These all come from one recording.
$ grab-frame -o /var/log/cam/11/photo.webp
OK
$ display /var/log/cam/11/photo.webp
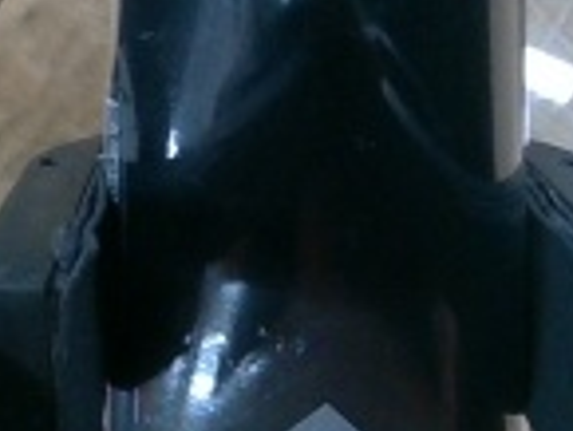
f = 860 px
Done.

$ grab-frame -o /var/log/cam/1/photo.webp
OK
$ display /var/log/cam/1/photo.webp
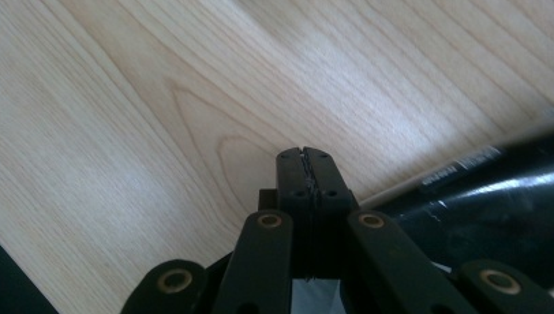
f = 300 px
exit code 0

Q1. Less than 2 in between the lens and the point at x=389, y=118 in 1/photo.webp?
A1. No.

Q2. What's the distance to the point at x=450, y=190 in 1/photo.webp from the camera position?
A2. Around 3.2 in.

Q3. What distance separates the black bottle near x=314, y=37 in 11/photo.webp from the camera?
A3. Around 2.9 in.

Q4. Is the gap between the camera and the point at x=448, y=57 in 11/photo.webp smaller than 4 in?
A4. Yes.

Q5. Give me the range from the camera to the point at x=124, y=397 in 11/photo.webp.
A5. Around 3.3 in.

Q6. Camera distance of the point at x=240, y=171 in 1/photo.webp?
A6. Around 4.6 in.

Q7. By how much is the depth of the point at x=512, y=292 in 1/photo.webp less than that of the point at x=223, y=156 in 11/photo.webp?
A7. 1.0 in.

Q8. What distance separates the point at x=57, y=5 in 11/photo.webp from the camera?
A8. Around 8.2 in.

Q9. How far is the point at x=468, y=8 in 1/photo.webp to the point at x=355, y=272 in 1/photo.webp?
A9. Around 4.1 in.

